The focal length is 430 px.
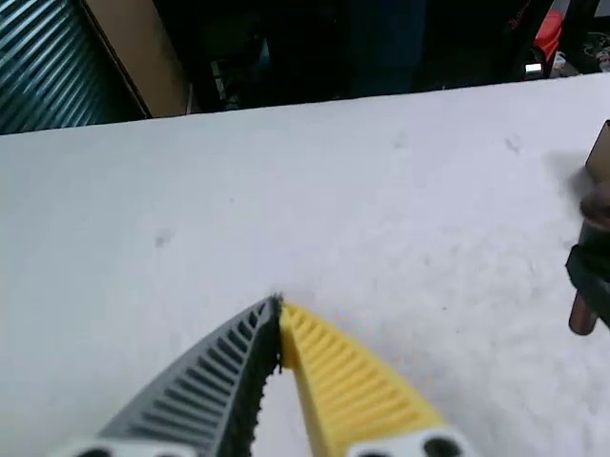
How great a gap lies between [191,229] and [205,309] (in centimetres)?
7.3

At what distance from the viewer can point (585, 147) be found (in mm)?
386

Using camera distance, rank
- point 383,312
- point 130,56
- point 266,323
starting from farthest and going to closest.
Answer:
point 130,56, point 383,312, point 266,323

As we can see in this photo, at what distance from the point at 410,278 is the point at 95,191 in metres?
0.265

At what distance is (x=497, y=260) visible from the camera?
12.40 inches

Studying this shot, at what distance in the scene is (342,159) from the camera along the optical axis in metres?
0.380

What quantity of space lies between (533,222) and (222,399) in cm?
31.7

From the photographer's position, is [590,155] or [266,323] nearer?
[266,323]

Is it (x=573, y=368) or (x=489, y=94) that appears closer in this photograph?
(x=573, y=368)

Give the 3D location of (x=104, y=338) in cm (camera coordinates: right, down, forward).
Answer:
(-12.7, 7.6, 28.6)

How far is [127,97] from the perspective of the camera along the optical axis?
1068 mm

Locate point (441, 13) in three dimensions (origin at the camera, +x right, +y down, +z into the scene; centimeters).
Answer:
(18.3, -26.6, 55.0)

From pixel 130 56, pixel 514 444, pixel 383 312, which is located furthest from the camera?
pixel 130 56

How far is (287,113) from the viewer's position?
419 mm

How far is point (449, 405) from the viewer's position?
255mm

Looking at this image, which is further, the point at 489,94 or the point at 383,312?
the point at 489,94

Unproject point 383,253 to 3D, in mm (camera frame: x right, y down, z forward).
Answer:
(65, 22, 323)

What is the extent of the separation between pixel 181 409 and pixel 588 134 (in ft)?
1.447

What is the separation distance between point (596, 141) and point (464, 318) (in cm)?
19.7

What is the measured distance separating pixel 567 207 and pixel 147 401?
0.356 m

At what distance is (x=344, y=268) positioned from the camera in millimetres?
319

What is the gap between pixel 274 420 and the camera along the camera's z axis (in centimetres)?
25.4

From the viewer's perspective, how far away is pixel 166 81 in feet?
4.133
